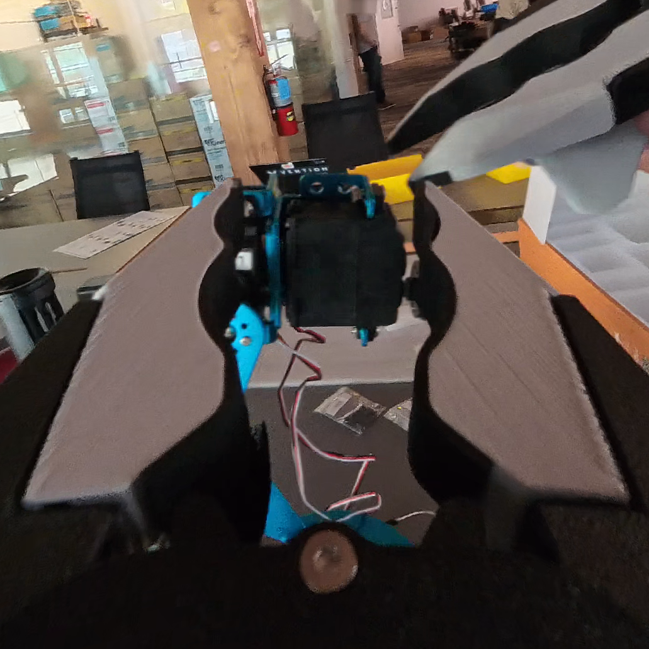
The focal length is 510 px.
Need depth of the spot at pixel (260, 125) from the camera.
2.597 m

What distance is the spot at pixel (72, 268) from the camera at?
1.892 m

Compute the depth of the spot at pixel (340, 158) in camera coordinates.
2.850 m

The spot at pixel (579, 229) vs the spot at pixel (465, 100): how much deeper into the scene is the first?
0.405 m

